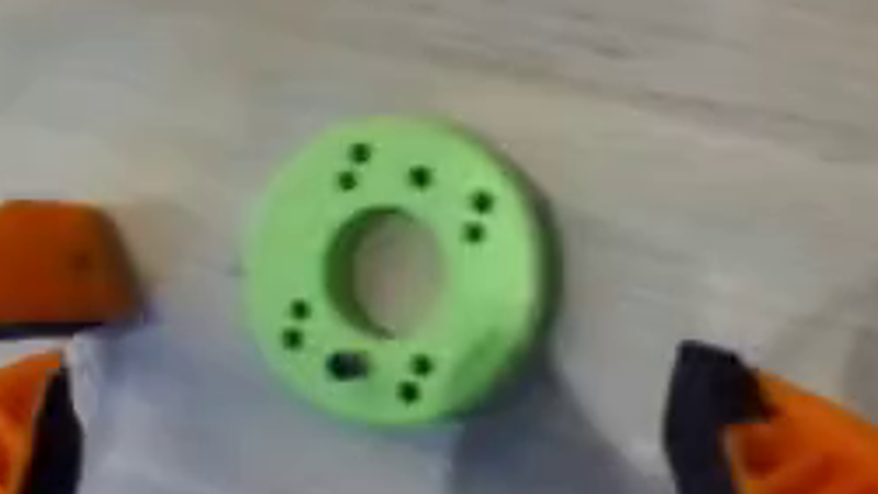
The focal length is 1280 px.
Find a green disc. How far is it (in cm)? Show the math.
Location: (383, 166)
Edge pixels: (397, 120), (397, 425)
Apparent span = 425 - 120 = 305 px
True span ≈ 8.5 cm
Distance = focal length · true span / apparent span = 1280 · 8.5 / 305 = 35.7 cm
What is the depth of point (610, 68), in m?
0.354
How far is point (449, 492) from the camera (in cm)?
37.5
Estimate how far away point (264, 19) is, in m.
0.390
